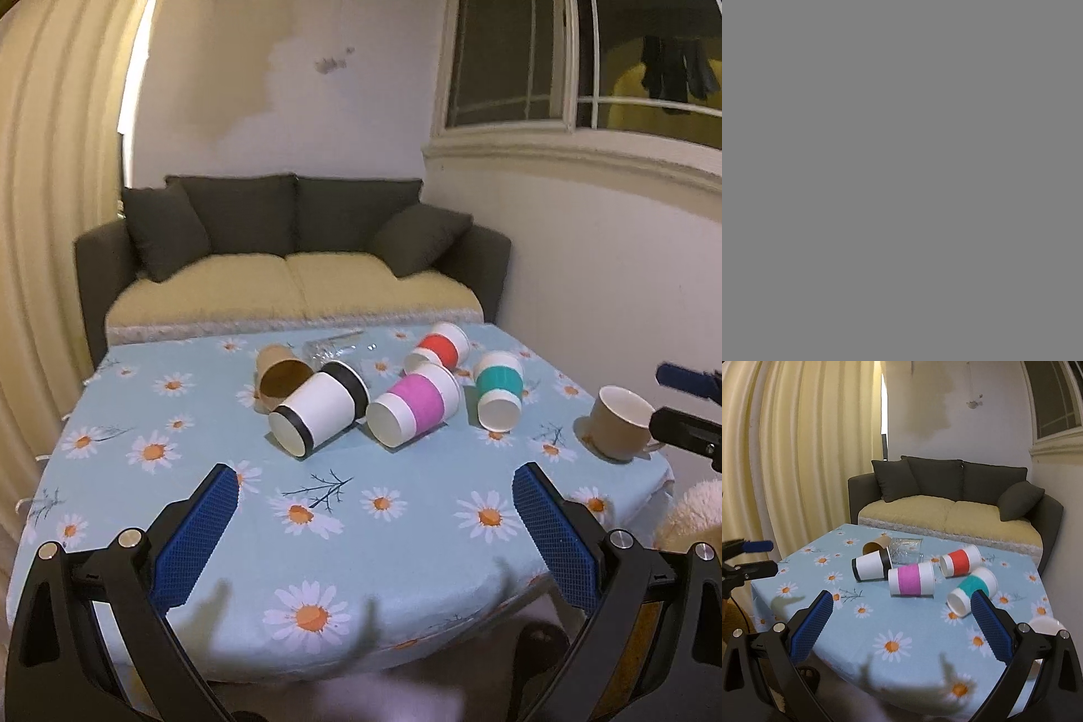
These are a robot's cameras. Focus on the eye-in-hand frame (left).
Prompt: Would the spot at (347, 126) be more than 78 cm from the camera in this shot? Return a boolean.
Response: True

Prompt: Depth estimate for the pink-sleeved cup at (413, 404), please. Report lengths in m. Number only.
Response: 0.343

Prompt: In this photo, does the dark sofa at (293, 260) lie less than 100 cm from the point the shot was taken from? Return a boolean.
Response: False

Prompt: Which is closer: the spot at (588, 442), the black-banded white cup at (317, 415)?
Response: black-banded white cup at (317, 415)

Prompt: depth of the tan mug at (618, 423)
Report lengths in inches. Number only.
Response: 12.7

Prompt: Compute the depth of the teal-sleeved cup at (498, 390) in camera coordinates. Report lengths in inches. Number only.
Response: 15.0

